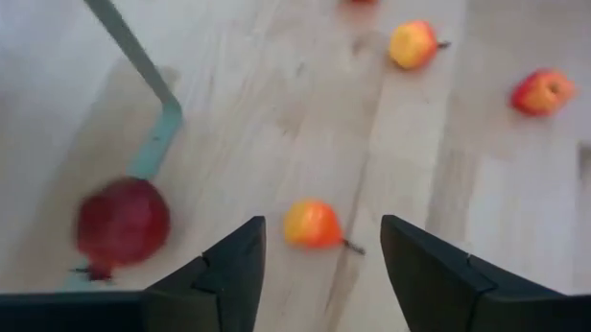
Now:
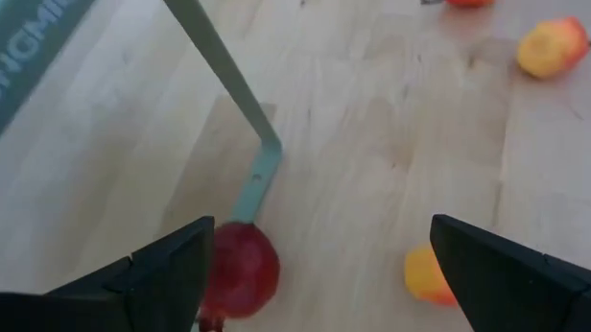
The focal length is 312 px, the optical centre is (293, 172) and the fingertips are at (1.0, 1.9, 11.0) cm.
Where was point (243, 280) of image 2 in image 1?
[131, 231]
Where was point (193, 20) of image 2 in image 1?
out of view
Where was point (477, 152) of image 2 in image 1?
[353, 126]
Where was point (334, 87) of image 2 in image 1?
[237, 59]
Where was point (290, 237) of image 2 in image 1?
[186, 195]
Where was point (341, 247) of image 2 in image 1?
[234, 203]
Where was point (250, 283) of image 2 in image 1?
[139, 233]
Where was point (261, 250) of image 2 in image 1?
[152, 203]
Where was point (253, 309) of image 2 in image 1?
[143, 256]
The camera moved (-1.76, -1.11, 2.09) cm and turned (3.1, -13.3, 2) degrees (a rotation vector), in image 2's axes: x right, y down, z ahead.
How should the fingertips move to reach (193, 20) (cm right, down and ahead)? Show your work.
Match in image 1: out of view, so can't triangulate
Estimated depth ≈ 10.3 cm
Right of the camera = (x - centre x) * depth / focal length = (193 - 293) * 10.3 / 312 = -3.3 cm
Down from the camera = (y - centre y) * depth / focal length = (20 - 172) * 10.3 / 312 = -5.0 cm
Offset = (right, down, depth) - fingertips = (-3.3, -5.0, 10.3) - (1.0, 1.9, 11.0) = (-4.3, -6.9, -0.7) cm
Would closing now pinch that exact spot? no
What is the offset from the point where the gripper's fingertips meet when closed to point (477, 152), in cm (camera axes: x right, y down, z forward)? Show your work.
Match in image 1: (353, 126)
Lens distortion: small
Without the rotation = (353, 126) rotated by (-3.1, 13.3, -2) degrees = (431, 137)
Disparity in x = 431 - 477 = -46 px
Pixels from centre = 431 - 293 = 138 px
Depth = (focal length * move right - pixels from centre * move ahead) / disparity = (312 * (-1.76) - 138 * 2.09) / (-46) = (-549.12 - 288.42) / (-46) = -837.54 / (-46) = 18.2 cm
Right of the camera ≈ 10.9 cm
Down from the camera ≈ -1.2 cm
Offset = (right, down, depth) - fingertips = (10.9, -1.2, 18.2) - (1.0, 1.9, 11.0) = (9.9, -3.1, 7.2) cm
Would closing now pinch that exact spot? no
